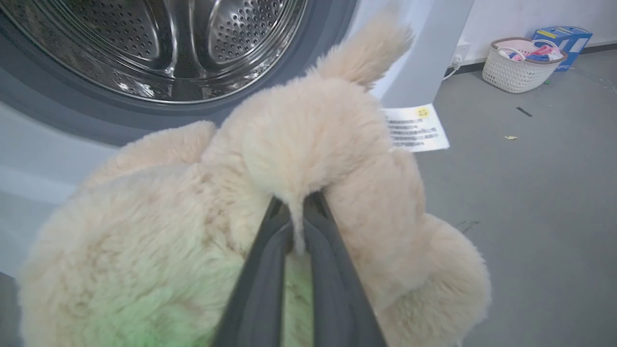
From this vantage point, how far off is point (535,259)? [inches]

19.7

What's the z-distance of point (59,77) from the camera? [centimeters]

21.8

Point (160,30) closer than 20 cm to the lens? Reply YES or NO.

NO

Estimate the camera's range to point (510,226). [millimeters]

556

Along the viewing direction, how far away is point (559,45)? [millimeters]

978

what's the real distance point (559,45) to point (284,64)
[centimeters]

142.2

